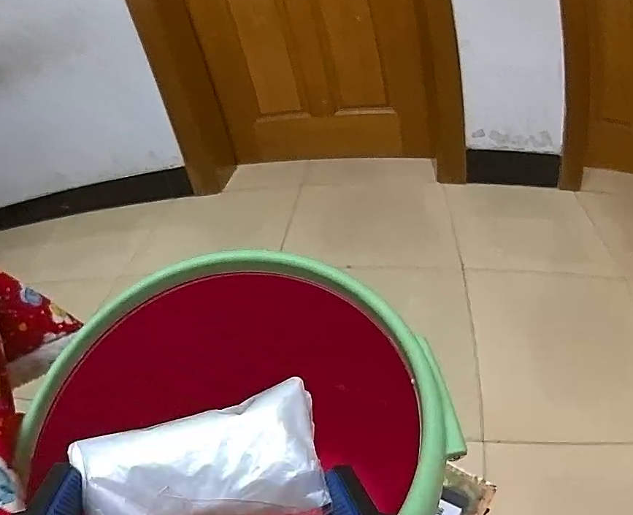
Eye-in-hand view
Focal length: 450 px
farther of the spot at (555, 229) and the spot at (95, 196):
spot at (95, 196)
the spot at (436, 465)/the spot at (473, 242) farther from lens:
spot at (473, 242)
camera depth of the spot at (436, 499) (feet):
0.5
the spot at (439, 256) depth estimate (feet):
3.9
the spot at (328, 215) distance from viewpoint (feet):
4.6
